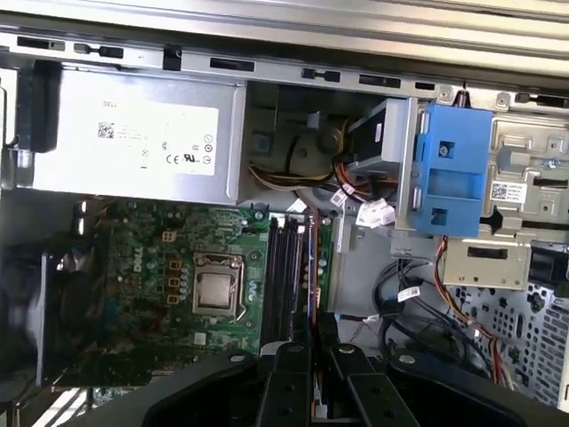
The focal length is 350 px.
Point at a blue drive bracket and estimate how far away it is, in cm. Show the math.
Position in the image: (451, 155)
Opposite edges: (443, 234), (457, 108)
Size in pixels = √((457 − 443)² + (234 − 108)²) = 127 px
Physical size ≈ 8.1 cm
Depth = focal length × physical size ÷ size in pixels = 350 × 8.1 ÷ 127 = 22.3 cm
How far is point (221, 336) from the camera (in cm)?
38.1
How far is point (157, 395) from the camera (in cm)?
8.7
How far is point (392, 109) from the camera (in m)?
0.229
